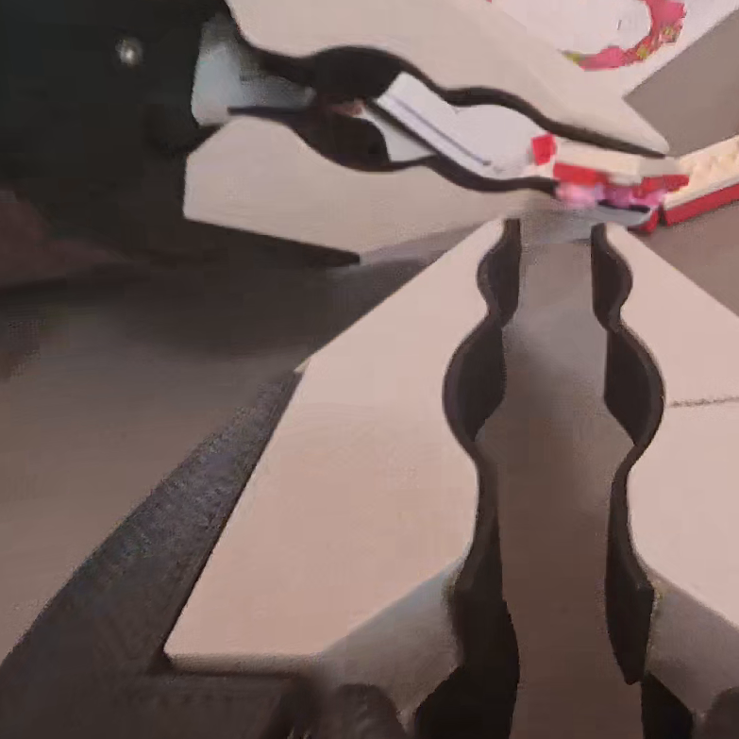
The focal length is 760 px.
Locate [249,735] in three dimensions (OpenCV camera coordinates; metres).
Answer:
(-0.008, 0.028, 0.066)

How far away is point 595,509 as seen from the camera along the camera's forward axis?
18.1 centimetres

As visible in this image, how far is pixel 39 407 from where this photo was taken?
29.0cm

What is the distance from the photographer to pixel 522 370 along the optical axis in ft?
0.70

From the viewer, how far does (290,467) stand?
0.09m

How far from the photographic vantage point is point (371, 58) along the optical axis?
0.527 ft

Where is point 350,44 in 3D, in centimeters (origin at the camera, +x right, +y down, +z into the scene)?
(-0.3, -6.8, 15.7)

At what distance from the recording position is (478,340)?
0.334 ft

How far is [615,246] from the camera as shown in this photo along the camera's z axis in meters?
0.12

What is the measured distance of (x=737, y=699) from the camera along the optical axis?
2.27 inches

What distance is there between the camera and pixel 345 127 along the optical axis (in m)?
0.19

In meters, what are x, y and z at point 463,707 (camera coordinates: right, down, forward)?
(0.023, 0.072, 0.171)
